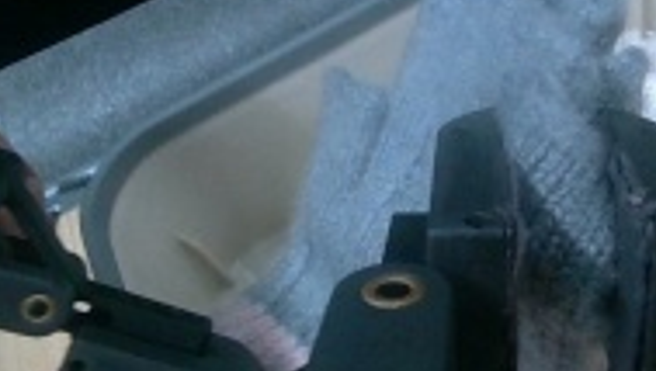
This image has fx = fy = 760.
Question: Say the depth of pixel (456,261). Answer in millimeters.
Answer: around 75 mm

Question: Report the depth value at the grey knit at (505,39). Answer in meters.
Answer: around 0.11 m

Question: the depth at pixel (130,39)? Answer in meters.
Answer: around 1.36 m

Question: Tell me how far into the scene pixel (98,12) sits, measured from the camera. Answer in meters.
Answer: around 1.35 m

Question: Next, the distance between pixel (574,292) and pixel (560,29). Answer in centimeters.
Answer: around 4 cm

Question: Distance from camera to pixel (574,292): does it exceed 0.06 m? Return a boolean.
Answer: true

